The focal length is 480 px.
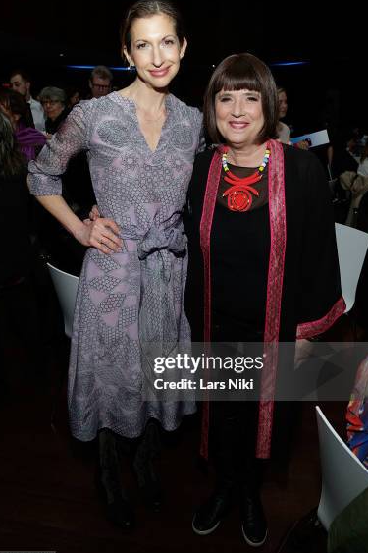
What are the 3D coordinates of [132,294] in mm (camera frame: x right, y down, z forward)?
(-157, 55, 1493)

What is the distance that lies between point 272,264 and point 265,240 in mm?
75

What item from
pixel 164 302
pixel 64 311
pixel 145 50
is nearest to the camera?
pixel 145 50

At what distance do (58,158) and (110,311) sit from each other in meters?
0.48

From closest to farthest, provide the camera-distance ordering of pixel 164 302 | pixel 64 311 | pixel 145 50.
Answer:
pixel 145 50
pixel 164 302
pixel 64 311

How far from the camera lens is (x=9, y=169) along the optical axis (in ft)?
7.35

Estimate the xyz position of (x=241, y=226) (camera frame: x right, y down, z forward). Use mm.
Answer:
(163, -141, 1360)

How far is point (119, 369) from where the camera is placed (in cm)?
157

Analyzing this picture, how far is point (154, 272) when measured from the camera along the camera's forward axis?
1.49 metres

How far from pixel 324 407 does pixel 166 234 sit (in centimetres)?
143

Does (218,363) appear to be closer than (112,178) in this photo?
No

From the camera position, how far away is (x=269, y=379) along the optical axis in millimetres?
1559

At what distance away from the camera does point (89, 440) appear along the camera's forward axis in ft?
5.56

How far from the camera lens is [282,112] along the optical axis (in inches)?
158

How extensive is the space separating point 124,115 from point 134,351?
716mm

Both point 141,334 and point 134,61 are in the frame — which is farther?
point 141,334

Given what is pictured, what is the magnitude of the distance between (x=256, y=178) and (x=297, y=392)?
0.77 meters

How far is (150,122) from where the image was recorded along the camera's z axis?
1392 millimetres

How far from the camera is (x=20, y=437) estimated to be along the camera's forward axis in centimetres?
217

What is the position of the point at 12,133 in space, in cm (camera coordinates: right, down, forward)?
(-80, -67, 225)

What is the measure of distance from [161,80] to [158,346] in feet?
2.65

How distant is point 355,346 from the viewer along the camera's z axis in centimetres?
289

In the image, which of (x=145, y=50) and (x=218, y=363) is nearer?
(x=145, y=50)
